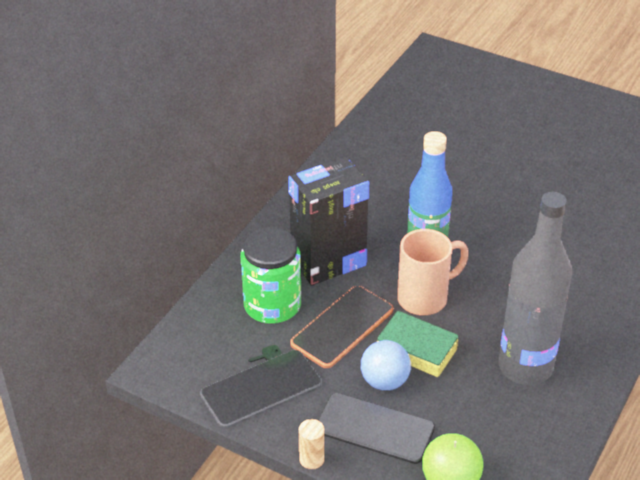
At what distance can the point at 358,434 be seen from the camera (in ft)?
5.160

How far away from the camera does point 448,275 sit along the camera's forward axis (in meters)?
1.719

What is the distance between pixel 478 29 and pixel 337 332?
2267mm

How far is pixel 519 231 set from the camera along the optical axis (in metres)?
1.873

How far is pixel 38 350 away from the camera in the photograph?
183.7 centimetres

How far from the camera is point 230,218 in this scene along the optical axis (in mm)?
2271

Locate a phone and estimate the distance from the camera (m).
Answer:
(341, 326), 1.714 m

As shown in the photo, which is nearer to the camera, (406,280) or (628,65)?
(406,280)

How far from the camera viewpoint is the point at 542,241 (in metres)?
1.497

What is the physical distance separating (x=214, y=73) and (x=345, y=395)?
0.672 metres

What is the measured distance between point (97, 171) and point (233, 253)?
23.9 centimetres

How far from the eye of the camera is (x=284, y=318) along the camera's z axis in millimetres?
1723

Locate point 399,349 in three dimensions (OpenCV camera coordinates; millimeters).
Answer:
(106, 146, 1610)

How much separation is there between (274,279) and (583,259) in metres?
0.490

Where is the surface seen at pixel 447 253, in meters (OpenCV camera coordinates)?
(0.182, 0.019, 1.718)

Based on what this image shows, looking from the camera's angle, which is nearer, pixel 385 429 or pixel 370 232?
pixel 385 429

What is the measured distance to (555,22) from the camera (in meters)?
3.806

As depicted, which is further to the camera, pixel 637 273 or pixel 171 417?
pixel 637 273
